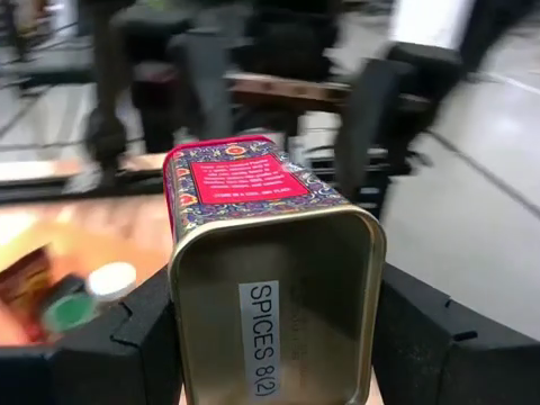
Measured in 3D, the distance from pixel <10, 30> to pixel <69, 313> is 115.3 centimetres.
How much farther pixel <10, 30> is than pixel <262, 342> from the camera: 98.6 centimetres.
Between pixel <483, 311> and pixel <327, 385>, the lens is nearest to pixel <327, 385>.
Pixel <114, 323> is at a depth of 6.3 centimetres.
From the camera, pixel <69, 313> is more distant than pixel <413, 282> by 25.8 centimetres.
The segment joining pixel <483, 311> and pixel <327, 385> has a length of 180.8 centimetres.
